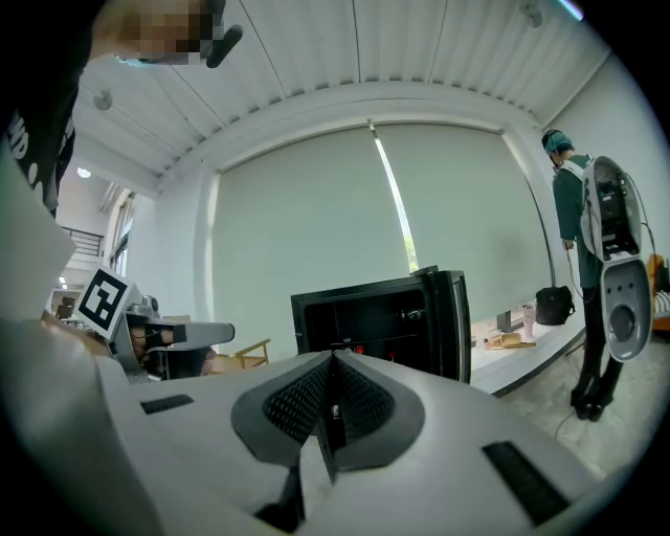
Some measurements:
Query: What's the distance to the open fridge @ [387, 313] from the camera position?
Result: 65.3 centimeters or so.
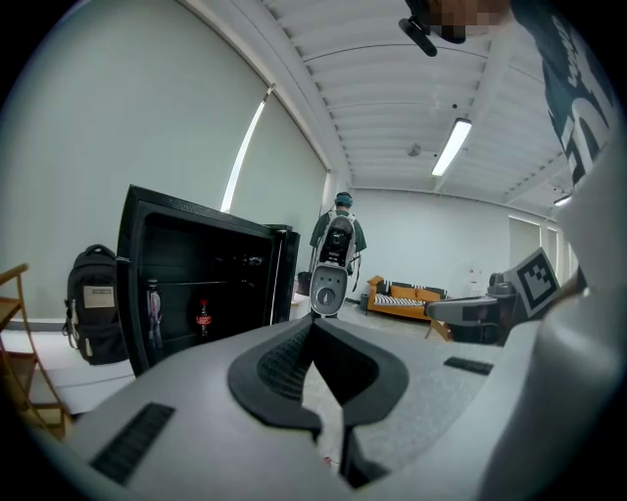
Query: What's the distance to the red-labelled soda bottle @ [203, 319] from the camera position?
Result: 43.7 centimeters or so.
